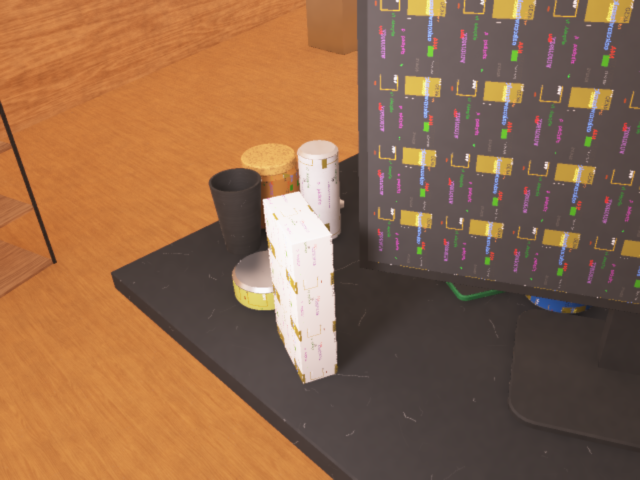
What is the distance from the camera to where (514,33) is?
18.30 inches

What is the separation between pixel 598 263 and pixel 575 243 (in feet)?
0.093

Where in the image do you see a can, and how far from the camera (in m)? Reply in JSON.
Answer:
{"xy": [321, 182], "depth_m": 0.791}

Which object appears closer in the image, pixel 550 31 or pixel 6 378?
pixel 550 31

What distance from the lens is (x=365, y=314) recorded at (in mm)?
718

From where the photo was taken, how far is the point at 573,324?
0.673 m

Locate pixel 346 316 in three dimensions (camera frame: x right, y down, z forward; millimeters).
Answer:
(31, 90, 716)

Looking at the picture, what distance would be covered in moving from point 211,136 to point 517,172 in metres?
2.625

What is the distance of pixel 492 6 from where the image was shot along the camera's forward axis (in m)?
0.460

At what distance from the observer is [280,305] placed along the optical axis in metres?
0.647

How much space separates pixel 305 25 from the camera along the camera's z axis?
4682 millimetres

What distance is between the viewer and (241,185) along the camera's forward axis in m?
0.830

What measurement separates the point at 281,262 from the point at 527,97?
0.265 metres

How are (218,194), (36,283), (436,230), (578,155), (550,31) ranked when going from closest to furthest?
(550,31) → (578,155) → (436,230) → (218,194) → (36,283)

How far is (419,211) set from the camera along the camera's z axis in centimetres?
57.7

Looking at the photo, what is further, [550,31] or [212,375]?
[212,375]

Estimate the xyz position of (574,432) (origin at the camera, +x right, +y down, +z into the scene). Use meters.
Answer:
(0.232, 0.175, 0.556)

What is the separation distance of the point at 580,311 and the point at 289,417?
0.355 m
